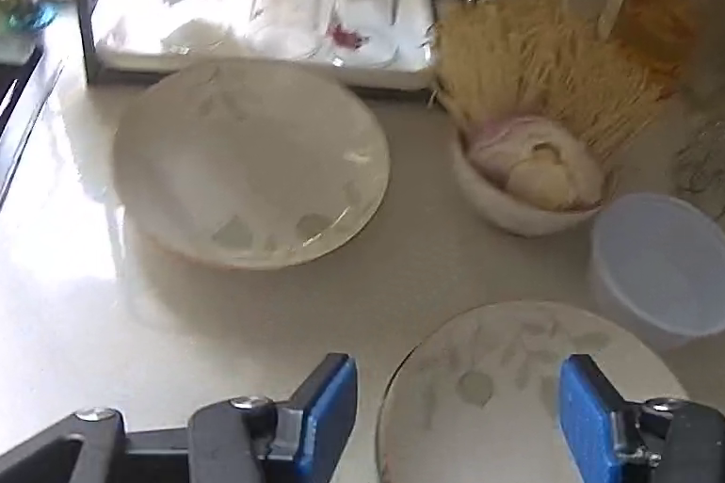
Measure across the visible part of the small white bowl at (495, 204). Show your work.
Physical span: about 8.6 cm
Edges: (451, 168), (570, 227)
Span in pixels = sqrt((570 - 451)^2 + (227 - 168)^2) = 133 px
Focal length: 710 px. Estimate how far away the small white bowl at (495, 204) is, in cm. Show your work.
Depth = focal length * physical span / span in pixels = 710 * 8.6 / 133 = 45.9 cm
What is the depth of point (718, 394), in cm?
45.7
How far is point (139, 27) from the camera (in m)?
0.51
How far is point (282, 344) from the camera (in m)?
0.40
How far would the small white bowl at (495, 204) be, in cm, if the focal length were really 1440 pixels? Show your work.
Depth = focal length * physical span / span in pixels = 1440 * 8.6 / 133 = 93.1 cm
